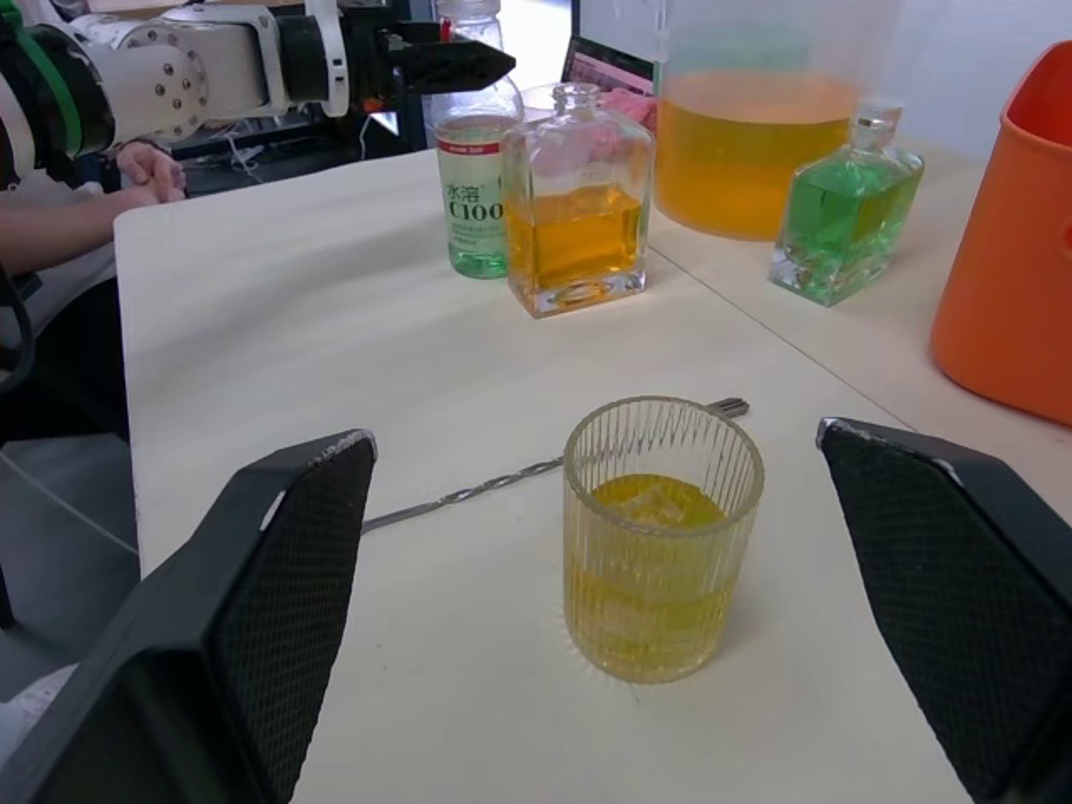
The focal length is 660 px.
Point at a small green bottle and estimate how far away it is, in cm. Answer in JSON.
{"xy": [850, 200], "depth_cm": 43.1}
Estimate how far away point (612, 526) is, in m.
0.21
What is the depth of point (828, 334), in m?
0.44
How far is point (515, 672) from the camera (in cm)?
26.3
